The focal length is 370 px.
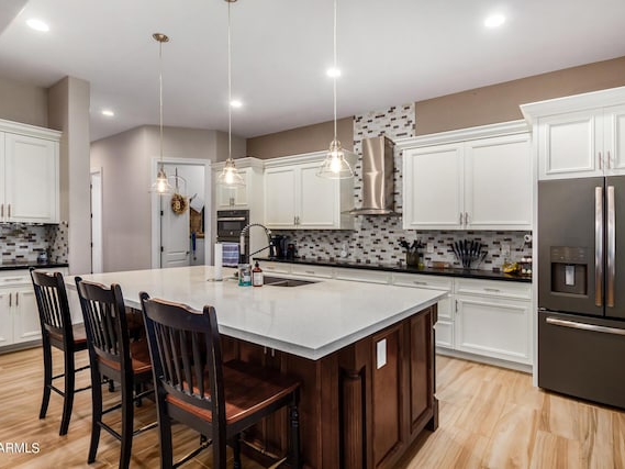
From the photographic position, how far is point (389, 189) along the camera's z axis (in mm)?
4386

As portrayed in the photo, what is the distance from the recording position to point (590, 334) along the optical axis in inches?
106

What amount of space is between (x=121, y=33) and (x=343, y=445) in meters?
3.32

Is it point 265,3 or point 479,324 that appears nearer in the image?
point 265,3

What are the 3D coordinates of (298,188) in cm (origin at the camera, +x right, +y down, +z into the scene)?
(-20, -64, 506)

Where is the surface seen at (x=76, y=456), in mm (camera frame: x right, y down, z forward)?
(-1331, 1250, 2079)

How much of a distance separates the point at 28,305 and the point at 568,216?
5022 millimetres

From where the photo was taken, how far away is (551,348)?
286cm

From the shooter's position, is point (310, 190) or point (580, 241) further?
point (310, 190)

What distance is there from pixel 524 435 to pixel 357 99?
357 centimetres

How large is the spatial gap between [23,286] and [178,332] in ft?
10.8

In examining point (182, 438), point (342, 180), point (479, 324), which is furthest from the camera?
point (342, 180)

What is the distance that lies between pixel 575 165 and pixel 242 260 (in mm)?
4042

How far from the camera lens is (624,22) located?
2.70 m

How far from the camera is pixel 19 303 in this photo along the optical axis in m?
3.71

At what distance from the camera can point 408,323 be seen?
2.03 metres

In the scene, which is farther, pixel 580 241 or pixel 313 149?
pixel 313 149

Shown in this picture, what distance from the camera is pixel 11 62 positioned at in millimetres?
3448

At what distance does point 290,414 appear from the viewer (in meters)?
1.64

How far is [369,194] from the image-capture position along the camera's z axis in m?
4.41

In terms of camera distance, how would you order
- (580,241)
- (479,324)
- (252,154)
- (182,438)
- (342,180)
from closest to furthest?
(182,438) < (580,241) < (479,324) < (342,180) < (252,154)

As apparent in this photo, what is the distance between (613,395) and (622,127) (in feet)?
6.30

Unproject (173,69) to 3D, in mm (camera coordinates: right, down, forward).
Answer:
(-1365, -1614, 3606)
